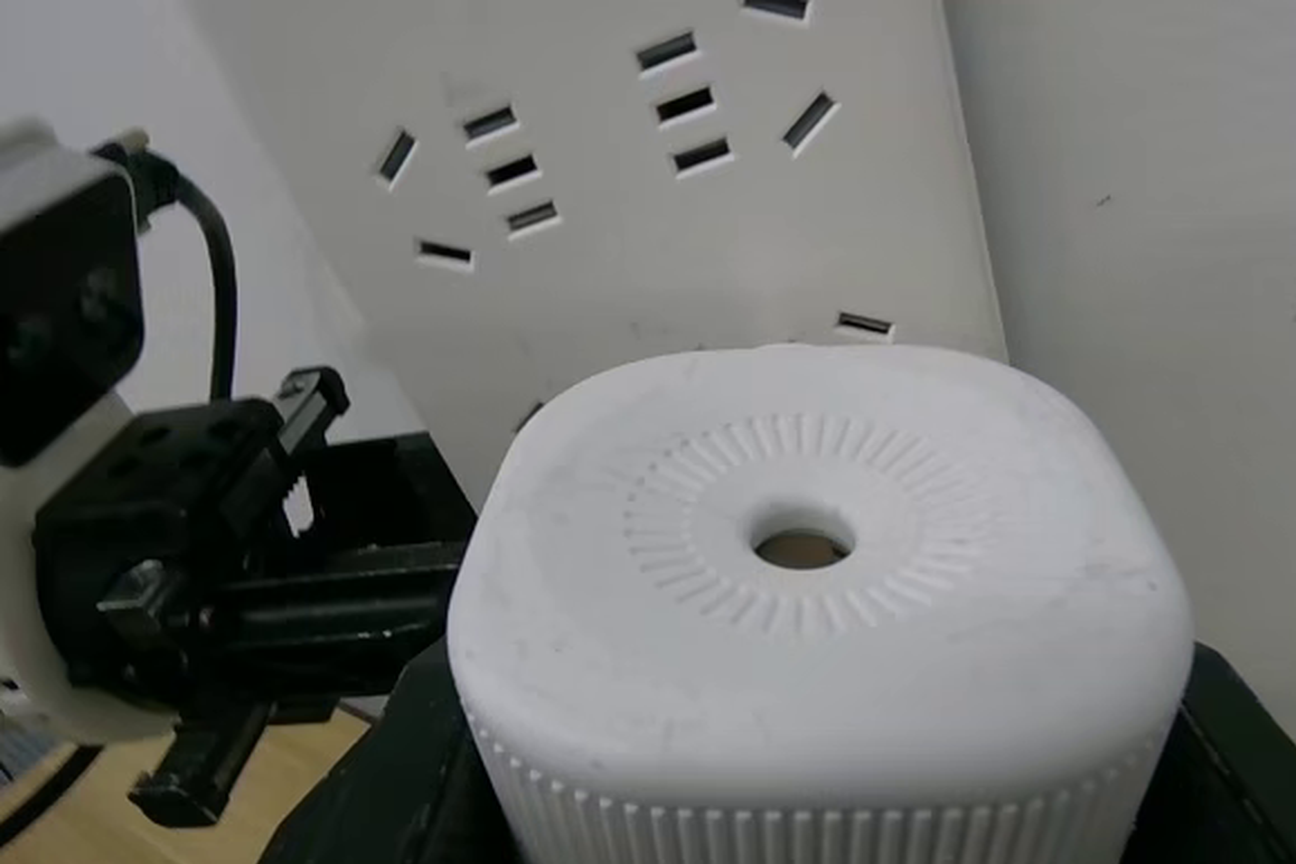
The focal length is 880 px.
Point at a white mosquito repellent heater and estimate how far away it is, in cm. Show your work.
Position in the image: (822, 636)
Edge pixels: (462, 697), (1178, 697)
Apparent size = 1178 - 462 = 716 px
Physical size ~ 5.1 cm
Distance = focal length * physical size / apparent size = 880 * 5.1 / 716 = 6.3 cm
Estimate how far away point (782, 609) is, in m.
0.066
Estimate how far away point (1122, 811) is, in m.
0.065
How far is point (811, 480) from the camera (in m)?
0.080
